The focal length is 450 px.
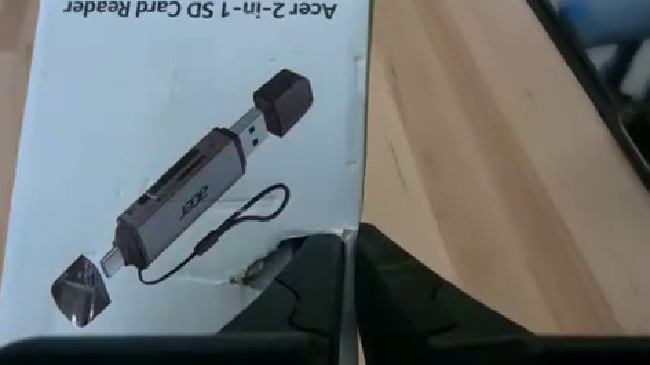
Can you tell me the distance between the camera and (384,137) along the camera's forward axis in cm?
29.8

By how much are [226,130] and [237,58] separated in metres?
0.02

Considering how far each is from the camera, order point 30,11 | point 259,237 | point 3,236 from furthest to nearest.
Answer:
point 30,11, point 3,236, point 259,237

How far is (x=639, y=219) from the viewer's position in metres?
0.28

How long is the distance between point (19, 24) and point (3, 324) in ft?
0.96

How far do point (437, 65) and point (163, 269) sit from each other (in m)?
0.28

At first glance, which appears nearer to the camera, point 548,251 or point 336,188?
point 336,188

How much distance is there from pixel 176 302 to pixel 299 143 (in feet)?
0.15

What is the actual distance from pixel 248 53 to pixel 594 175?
275 mm

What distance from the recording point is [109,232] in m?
0.10

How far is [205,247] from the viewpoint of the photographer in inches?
4.06

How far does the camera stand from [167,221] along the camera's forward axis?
0.10 m

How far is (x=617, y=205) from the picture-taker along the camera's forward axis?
0.29m

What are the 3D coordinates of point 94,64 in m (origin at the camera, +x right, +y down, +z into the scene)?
(-0.059, -0.030, 0.110)

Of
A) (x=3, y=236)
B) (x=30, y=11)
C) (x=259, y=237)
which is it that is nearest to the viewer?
(x=259, y=237)

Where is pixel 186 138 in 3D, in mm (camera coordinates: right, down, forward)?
(-34, -11, 107)

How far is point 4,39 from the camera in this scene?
29.8 centimetres

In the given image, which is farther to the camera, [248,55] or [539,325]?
[539,325]

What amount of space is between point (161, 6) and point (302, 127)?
0.05 metres

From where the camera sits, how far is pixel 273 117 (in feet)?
0.35

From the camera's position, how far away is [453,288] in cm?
7.3

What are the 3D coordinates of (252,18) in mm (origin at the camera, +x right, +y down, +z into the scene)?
(-19, -42, 111)

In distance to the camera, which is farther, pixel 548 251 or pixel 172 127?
pixel 548 251
